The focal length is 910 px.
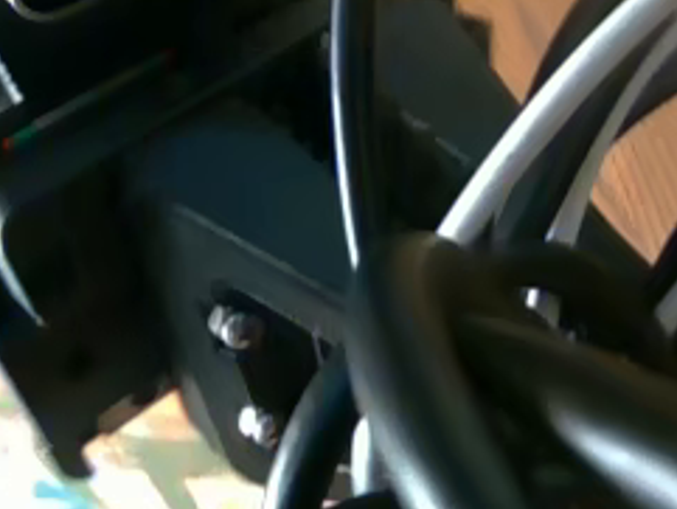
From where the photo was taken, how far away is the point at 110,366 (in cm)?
12.7

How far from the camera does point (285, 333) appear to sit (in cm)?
11.3

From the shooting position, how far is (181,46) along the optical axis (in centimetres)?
13.0

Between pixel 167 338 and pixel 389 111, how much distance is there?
0.044m

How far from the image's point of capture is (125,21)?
122 mm

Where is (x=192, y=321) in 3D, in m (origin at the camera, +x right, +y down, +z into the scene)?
(-0.019, 0.009, 0.118)

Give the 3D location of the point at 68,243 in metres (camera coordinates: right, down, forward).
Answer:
(-0.034, -0.001, 0.112)

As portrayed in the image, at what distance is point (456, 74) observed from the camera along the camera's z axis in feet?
0.432

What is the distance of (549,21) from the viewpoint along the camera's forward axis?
634 millimetres

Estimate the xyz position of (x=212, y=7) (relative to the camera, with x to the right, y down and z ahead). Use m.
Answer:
(-0.018, -0.035, 0.130)

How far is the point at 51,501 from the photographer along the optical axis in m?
1.274

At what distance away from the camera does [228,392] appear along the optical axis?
0.126m

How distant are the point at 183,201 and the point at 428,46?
0.156 ft

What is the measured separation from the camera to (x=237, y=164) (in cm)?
11.3
